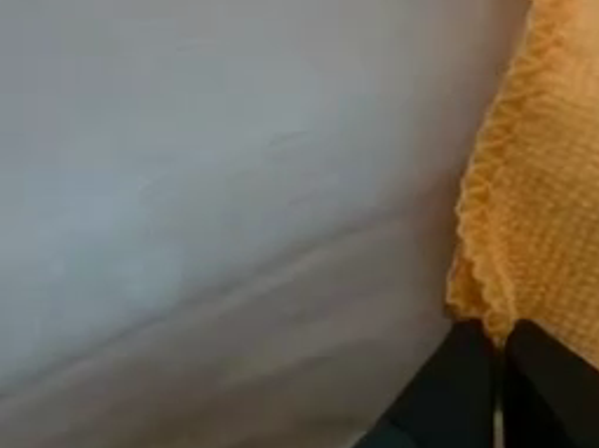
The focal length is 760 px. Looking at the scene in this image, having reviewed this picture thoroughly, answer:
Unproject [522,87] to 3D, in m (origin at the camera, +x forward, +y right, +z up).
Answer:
(0.112, 0.034, 0.021)

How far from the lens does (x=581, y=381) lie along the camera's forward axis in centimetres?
8.0

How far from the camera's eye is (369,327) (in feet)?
0.357

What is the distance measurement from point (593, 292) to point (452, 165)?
0.029 meters

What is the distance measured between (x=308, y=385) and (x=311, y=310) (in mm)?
10

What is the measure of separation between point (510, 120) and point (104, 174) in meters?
0.058

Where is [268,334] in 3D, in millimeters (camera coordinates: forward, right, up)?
(106, -4, -15)

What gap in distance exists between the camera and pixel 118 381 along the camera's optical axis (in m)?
0.102

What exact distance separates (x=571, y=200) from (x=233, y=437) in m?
0.060

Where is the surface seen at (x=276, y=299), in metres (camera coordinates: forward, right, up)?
(0.107, -0.003, -0.010)

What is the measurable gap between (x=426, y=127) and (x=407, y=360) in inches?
1.41

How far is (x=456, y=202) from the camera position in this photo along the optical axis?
115mm

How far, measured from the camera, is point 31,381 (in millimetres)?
100

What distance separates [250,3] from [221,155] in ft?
0.080

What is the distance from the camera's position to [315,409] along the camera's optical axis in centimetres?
10.5

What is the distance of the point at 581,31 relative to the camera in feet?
0.381

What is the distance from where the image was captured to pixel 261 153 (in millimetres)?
112

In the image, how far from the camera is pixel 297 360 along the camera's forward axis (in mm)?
106
